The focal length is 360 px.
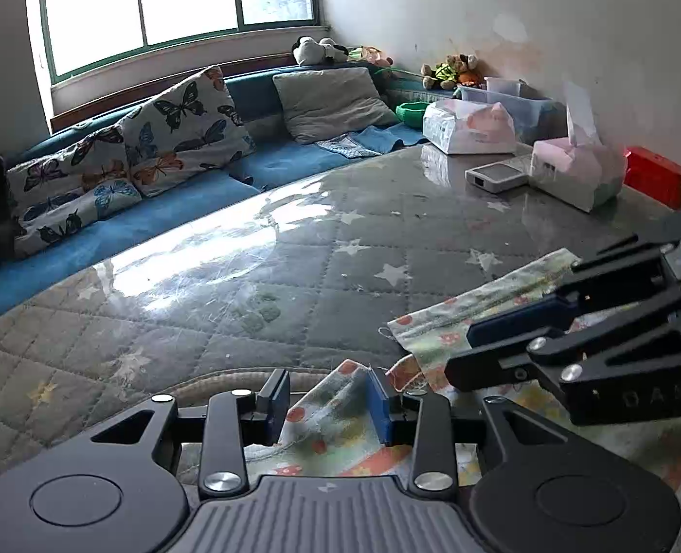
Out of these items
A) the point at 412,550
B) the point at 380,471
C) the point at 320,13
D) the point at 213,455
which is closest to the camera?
the point at 412,550

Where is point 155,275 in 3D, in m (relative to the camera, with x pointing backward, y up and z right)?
(-0.262, 0.002, -0.147)

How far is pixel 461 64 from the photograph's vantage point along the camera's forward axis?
5.287 feet

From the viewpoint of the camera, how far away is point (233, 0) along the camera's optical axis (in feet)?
6.450

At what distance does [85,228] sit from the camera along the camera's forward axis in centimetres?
110.5

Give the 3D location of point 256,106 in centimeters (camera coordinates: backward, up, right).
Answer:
(-166.4, 86.9, -42.0)

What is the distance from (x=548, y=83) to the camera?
136.4cm

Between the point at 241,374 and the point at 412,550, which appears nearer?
the point at 412,550

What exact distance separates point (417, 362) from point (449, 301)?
0.057 m

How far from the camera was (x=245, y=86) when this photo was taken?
159.6cm

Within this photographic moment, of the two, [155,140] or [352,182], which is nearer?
[352,182]

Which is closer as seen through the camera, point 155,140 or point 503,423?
point 503,423

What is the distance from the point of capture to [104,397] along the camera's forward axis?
0.548ft

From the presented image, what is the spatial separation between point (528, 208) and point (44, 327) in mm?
448

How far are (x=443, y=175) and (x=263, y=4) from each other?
105.15 inches

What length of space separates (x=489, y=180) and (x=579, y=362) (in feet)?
0.968

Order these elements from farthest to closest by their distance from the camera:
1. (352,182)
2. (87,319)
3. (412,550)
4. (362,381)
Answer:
(352,182) > (87,319) > (362,381) > (412,550)

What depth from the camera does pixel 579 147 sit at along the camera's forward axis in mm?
300

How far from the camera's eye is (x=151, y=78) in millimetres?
1815

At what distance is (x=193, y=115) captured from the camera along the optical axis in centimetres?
141.8

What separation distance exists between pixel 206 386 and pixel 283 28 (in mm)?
2795

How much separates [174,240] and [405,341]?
22.9 cm

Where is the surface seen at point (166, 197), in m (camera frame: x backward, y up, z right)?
(-1.247, 0.307, -0.664)
